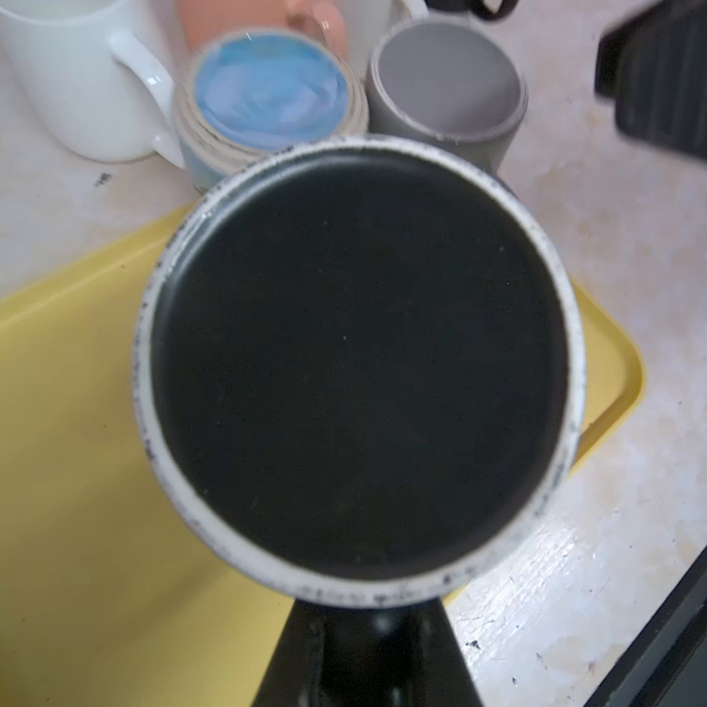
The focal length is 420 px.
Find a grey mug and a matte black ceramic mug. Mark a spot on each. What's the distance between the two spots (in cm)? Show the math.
Grey mug: pixel (447, 96), depth ≈ 19.2 cm
Matte black ceramic mug: pixel (359, 339), depth ≈ 7.9 cm
Difference in the image plane ≈ 11.6 cm
Depth difference = 19.2 - 7.9 = 11.3 cm
Total distance = √(difference in the image plane² + depth difference²) = √(11.6² + 11.3²) = 16.2 cm
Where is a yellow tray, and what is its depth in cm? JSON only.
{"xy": [115, 634], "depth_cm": 20.3}
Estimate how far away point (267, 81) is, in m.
0.183
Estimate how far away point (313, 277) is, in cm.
8.1
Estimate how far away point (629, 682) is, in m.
0.224
